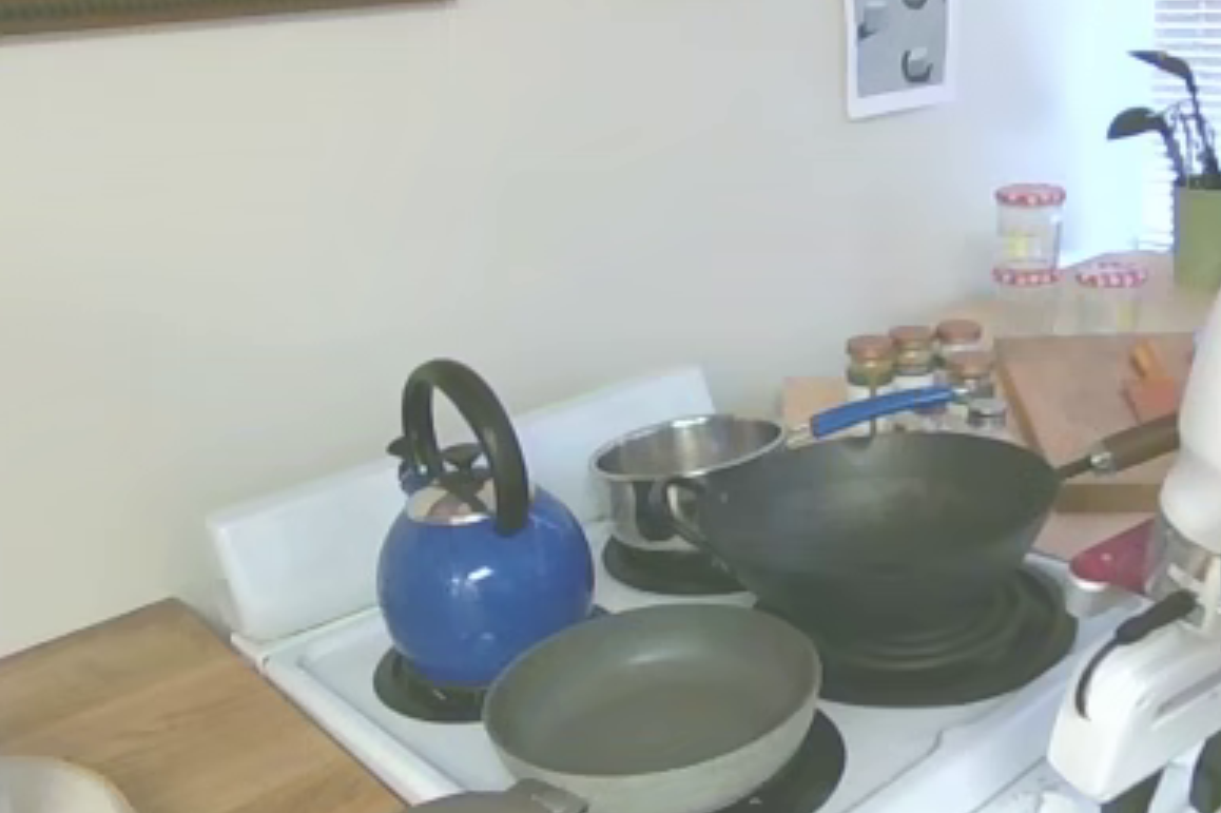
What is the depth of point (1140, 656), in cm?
57.0
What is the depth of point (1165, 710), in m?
0.590
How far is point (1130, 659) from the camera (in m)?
0.569
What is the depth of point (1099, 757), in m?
0.578
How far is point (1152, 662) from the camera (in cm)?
56.6
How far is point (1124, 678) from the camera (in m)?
0.564
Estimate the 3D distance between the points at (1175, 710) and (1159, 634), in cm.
4.3
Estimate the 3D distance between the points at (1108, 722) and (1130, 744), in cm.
2.4
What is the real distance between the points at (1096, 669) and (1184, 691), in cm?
6.4
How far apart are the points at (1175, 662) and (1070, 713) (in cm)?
5.3
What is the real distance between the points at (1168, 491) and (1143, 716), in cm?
10.5
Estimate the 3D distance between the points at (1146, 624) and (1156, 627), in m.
0.007
